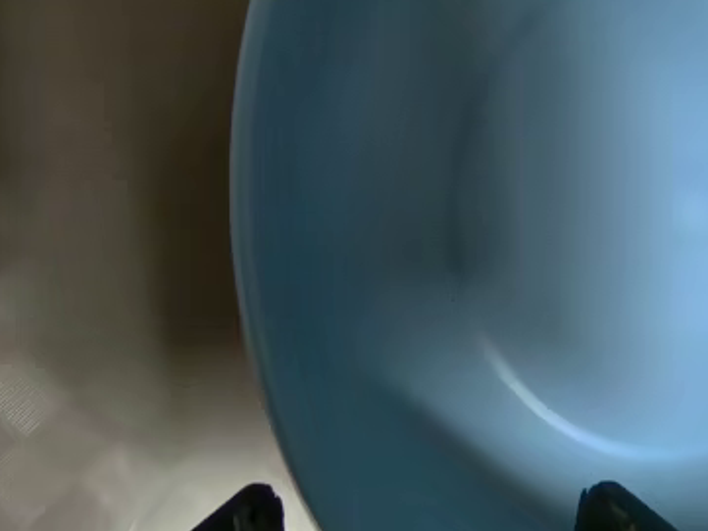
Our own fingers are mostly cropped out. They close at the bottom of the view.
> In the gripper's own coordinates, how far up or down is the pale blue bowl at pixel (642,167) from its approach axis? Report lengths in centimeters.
up: 3.6 centimeters
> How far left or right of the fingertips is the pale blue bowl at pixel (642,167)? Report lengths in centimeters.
right: 4.8 centimeters
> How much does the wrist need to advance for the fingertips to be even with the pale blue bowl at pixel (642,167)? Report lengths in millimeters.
66 millimeters
